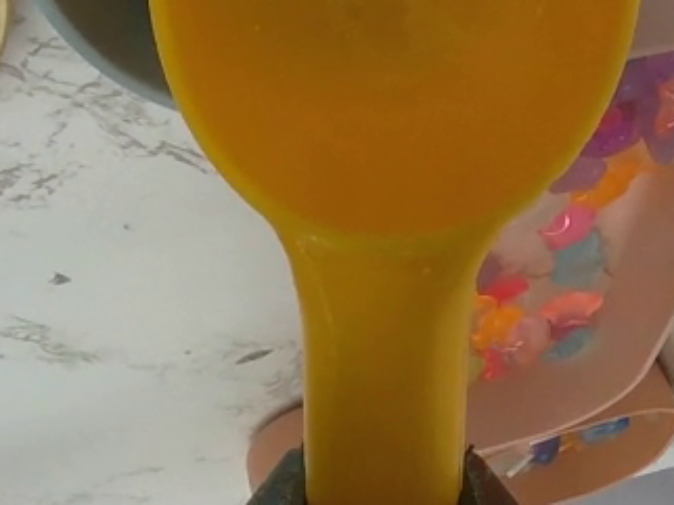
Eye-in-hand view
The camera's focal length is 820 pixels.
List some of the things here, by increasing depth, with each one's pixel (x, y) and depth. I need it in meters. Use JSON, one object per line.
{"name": "colorful gummy candy", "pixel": [618, 128], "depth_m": 0.206}
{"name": "colorful gummy candy", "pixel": [585, 172], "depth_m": 0.226}
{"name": "colorful gummy candy", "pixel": [620, 174], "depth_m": 0.228}
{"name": "colorful gummy candy", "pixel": [572, 223], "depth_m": 0.247}
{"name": "colorful gummy candy", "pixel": [578, 265], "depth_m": 0.266}
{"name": "colorful gummy candy", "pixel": [505, 288], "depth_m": 0.267}
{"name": "colorful gummy candy", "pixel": [492, 327], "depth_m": 0.283}
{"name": "colorful gummy candy", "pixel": [568, 311], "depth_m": 0.286}
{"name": "colorful gummy candy", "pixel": [528, 338], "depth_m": 0.294}
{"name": "colorful gummy candy", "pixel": [572, 342], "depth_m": 0.300}
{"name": "colorful gummy candy", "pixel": [495, 363], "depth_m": 0.305}

